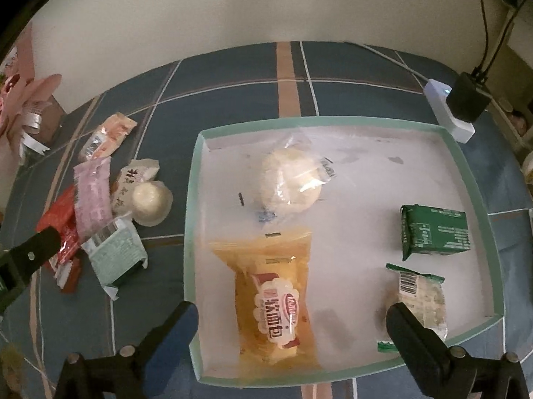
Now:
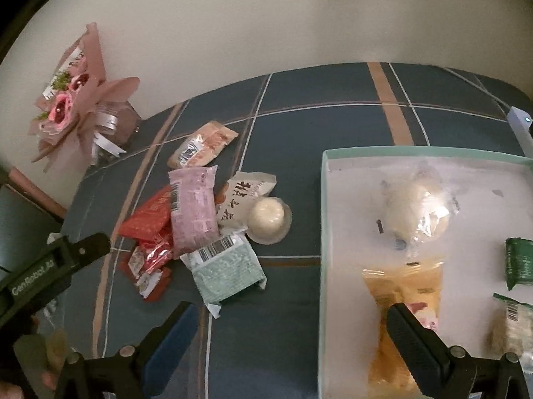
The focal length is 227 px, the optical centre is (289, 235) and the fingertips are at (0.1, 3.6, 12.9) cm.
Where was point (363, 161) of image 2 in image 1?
[240, 138]
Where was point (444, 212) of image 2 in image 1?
[310, 179]
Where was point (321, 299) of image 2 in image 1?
[185, 274]
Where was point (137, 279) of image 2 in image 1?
[55, 271]
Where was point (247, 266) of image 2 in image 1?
[129, 247]
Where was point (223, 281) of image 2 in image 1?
[112, 264]
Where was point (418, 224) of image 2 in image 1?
[273, 193]
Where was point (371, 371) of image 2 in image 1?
[241, 344]
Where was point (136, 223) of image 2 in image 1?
[48, 219]
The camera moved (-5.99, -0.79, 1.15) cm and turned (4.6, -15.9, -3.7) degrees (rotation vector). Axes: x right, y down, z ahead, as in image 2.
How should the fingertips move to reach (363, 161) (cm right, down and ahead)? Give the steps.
Match in image 1: (240, 138)
Lens distortion: too large to triangulate
Depth by eye ~ 21.7 cm
Right of the camera ~ 7.6 cm
Down from the camera ~ -7.7 cm
Offset = (right, down, depth) - fingertips = (7.6, -7.7, 21.7) - (0.1, 3.6, 12.9) = (7.5, -11.3, 8.8) cm
Between the fingers? no
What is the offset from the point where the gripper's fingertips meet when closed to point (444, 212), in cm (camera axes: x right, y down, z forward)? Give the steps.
Match in image 1: (310, 179)
Lens distortion: too large to triangulate
Depth by eye ~ 15.3 cm
Right of the camera ~ 12.7 cm
Down from the camera ~ -1.9 cm
Offset = (right, down, depth) - fingertips = (12.7, -1.9, 15.3) - (0.1, 3.6, 12.9) = (12.6, -5.5, 2.4) cm
Between the fingers? no
